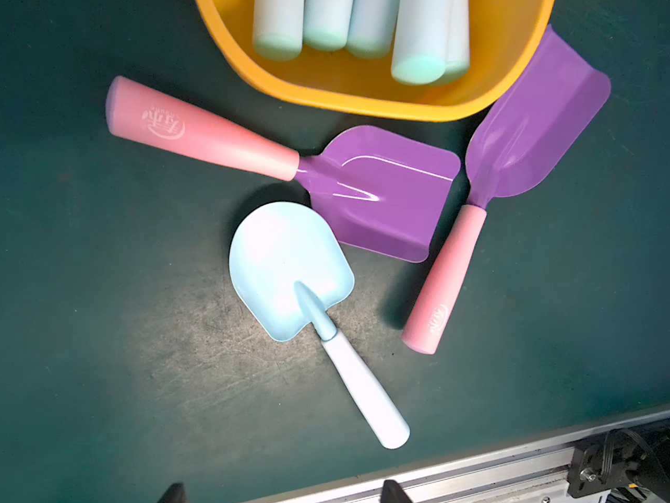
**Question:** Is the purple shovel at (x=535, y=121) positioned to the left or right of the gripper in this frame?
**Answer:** right

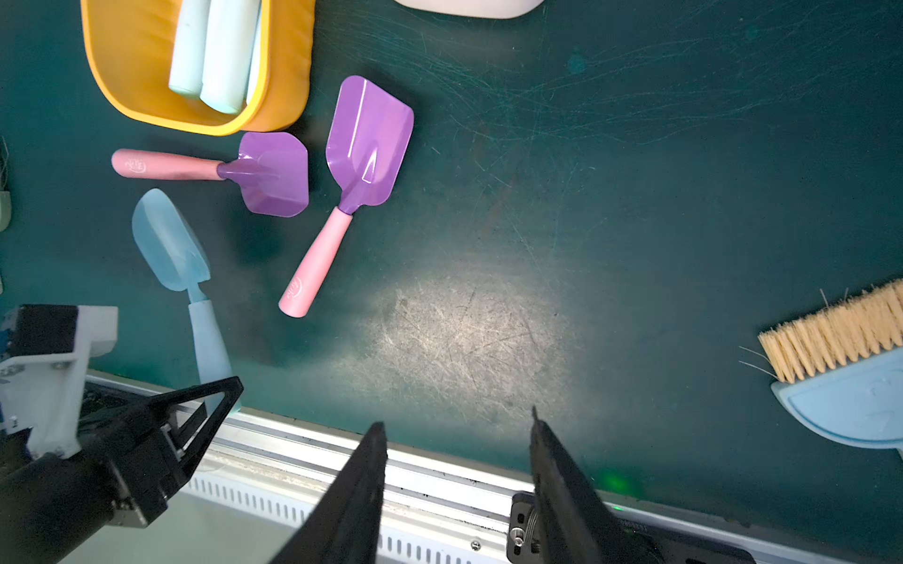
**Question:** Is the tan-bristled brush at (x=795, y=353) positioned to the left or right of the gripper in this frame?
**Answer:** right

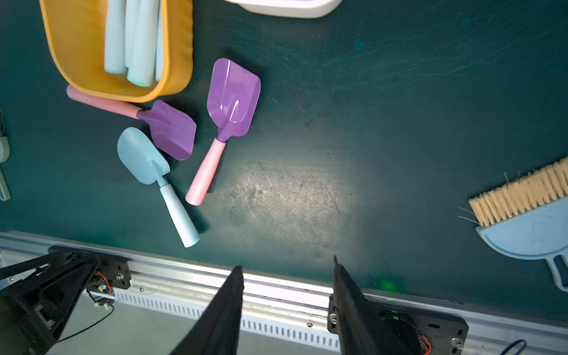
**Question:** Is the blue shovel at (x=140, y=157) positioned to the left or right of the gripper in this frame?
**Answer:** left

